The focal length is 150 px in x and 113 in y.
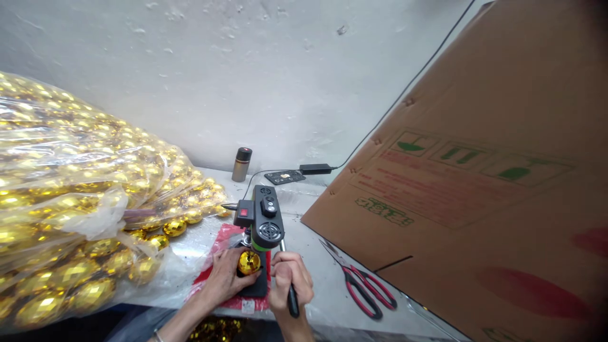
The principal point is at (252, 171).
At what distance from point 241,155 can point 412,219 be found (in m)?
0.532

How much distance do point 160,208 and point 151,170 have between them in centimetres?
13.2

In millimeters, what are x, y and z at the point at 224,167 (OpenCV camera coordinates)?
(-156, -26, 818)

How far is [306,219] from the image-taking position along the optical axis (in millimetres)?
505

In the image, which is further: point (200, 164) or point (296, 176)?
point (200, 164)

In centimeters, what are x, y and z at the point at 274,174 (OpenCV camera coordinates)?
(8.0, 2.0, 55.2)

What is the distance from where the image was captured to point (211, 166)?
0.824 metres

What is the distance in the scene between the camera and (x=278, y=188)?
1.655ft

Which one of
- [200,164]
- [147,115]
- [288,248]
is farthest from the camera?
[200,164]

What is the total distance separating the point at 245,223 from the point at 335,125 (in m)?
0.667

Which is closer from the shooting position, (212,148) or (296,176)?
(296,176)

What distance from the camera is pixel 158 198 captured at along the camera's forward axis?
38.9 cm

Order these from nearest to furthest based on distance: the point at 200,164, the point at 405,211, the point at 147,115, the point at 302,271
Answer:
the point at 302,271
the point at 405,211
the point at 147,115
the point at 200,164

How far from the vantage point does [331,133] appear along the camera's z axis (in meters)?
0.682

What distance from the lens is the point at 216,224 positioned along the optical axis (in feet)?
1.511

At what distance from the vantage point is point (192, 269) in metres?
0.336

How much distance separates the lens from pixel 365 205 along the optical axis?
1.208 ft

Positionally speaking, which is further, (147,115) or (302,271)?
(147,115)

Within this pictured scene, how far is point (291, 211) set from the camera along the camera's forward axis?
0.570 meters

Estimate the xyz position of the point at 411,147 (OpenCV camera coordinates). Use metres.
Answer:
(0.301, -0.058, 0.282)

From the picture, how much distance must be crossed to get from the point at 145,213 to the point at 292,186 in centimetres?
42.8

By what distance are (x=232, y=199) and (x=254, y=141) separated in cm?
36.5

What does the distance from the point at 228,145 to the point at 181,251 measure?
55.3 cm
